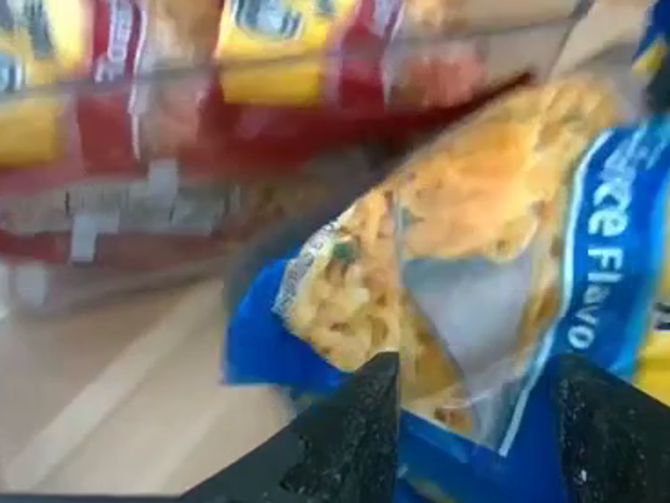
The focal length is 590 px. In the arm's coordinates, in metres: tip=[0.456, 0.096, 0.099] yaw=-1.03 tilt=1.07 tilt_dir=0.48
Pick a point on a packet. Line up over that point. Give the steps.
Packet: at (155, 155)
Where the gripper would land: (472, 374)
Offset right in the picture ≈ -0.089 m
Offset up in the picture ≈ 0.089 m
Picture right, in the arm's axes = (cos(yaw), sin(yaw)) = (cos(-1.03), sin(-1.03)) = (0.515, -0.857)
Picture up, in the arm's axes = (-sin(yaw), cos(yaw)) = (0.857, 0.515)
Move = offset right · picture right + offset up · picture up = -0.089 · (0.515, -0.857) + 0.089 · (0.857, 0.515) = (0.030, 0.122) m
Target = tip + move = (0.456, 0.096) + (0.030, 0.122) = (0.486, 0.218) m
Length of the move = √(0.030² + 0.122²) = 0.126 m
Lined up to begin with (within 0.02 m)? 0.126 ≥ 0.02, so no
